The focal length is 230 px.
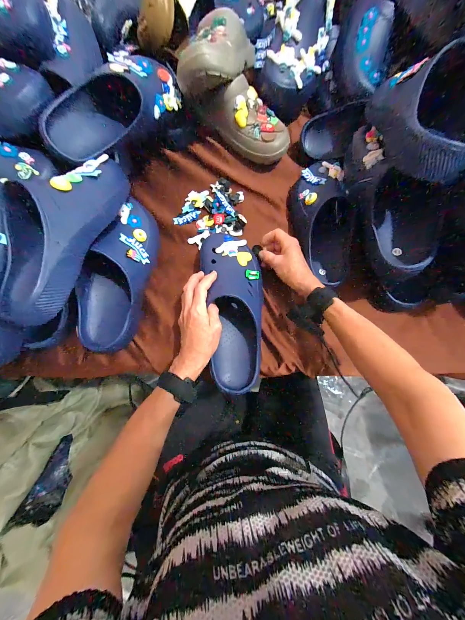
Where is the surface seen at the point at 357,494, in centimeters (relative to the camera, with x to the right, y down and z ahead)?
(50.1, 73.9, 90.6)

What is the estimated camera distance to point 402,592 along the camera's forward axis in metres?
0.148

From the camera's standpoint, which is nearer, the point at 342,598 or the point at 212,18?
the point at 342,598

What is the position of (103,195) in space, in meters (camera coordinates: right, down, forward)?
(-0.219, -0.195, 0.385)

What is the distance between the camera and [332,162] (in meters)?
0.469

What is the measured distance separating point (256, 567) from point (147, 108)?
64.3 cm

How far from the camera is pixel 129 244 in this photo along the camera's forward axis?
407mm

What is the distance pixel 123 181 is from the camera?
41.6 centimetres

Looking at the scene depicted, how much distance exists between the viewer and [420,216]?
33.6 centimetres

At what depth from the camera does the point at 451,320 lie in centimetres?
46.0

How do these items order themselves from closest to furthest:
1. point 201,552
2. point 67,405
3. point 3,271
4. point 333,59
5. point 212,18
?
point 201,552 < point 3,271 < point 212,18 < point 333,59 < point 67,405

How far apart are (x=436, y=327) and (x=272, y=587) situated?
20.68 inches

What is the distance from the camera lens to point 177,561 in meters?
0.192

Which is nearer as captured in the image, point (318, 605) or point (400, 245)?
point (318, 605)

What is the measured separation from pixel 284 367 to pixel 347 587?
0.914 feet

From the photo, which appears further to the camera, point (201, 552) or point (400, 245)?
point (400, 245)

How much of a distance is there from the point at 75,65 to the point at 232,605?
29.37 inches

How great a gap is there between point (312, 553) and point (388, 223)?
43.8 cm

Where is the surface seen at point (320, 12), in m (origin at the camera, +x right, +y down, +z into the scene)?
(0.165, -0.560, 0.427)

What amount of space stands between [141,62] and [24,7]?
0.548 feet

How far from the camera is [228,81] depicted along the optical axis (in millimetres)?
435

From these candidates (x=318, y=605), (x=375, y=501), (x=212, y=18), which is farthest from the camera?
(x=375, y=501)

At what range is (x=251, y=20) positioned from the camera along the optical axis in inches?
23.03
